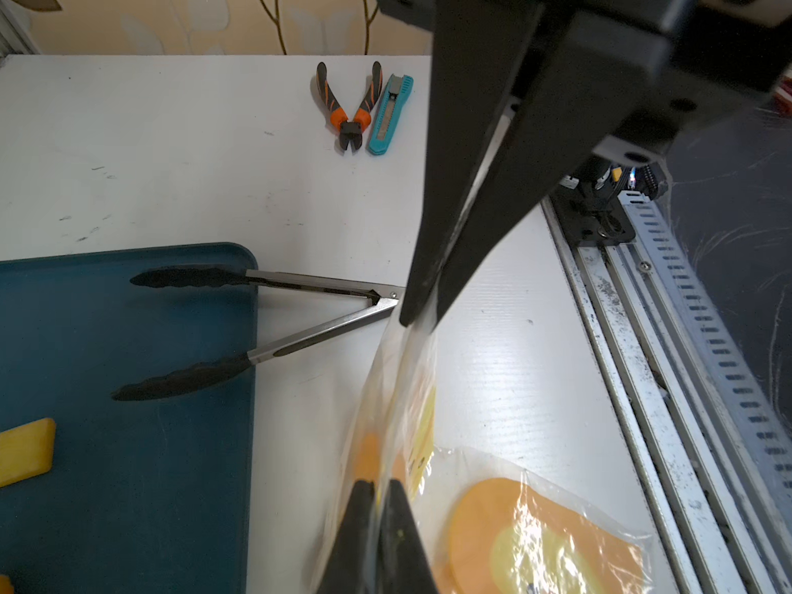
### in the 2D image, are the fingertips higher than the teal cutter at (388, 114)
no

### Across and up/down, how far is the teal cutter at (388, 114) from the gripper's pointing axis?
right 12 mm, up 93 mm

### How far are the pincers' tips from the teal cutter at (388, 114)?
427 mm

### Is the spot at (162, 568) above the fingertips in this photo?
no

